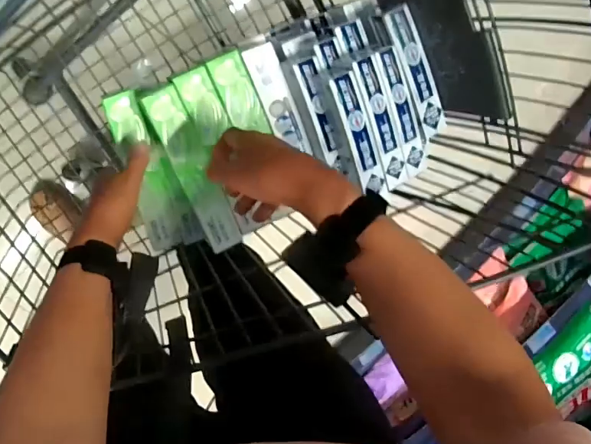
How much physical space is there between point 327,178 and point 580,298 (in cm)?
102.8

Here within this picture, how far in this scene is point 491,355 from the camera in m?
0.29

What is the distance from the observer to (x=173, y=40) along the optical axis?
60.2 cm

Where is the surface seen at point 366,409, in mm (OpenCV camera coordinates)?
(100, 227, 557)

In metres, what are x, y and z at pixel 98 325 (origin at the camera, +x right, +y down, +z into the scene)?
(-0.166, 0.088, 0.368)

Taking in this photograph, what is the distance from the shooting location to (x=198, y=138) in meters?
0.56

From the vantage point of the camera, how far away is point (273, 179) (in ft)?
1.25

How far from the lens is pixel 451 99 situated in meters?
0.57

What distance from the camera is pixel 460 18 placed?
0.49 metres

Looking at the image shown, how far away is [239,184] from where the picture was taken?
411mm

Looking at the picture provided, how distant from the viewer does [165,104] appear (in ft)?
1.74

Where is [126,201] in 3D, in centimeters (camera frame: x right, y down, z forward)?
(-17.4, -2.3, 46.9)

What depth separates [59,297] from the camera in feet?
1.17
